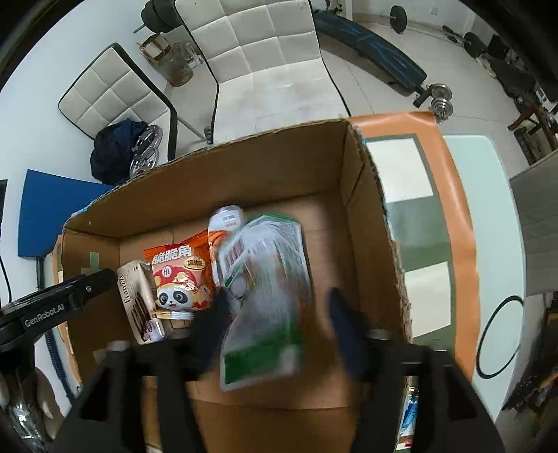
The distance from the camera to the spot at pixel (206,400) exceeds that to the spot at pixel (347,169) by 6.1 centimetres.
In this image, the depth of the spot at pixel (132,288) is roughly 20.9 centimetres.
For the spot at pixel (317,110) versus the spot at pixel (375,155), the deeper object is the spot at pixel (317,110).
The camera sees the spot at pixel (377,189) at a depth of 9.8 centimetres.
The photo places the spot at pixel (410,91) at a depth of 84.9 centimetres.
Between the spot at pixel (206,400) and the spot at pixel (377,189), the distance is 29.3 centimetres.
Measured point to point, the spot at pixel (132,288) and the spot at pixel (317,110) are 60.4 centimetres apart.
